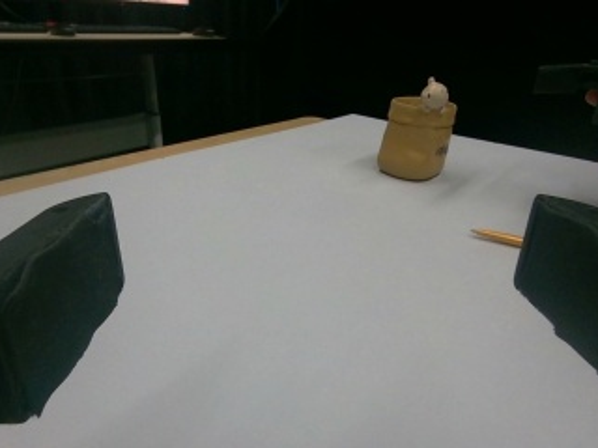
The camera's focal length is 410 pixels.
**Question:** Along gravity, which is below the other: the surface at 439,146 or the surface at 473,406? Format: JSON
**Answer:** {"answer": "surface at 473,406"}

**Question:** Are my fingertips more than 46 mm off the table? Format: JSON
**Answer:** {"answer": true}

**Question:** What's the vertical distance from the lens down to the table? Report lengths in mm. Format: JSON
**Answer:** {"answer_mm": 148}

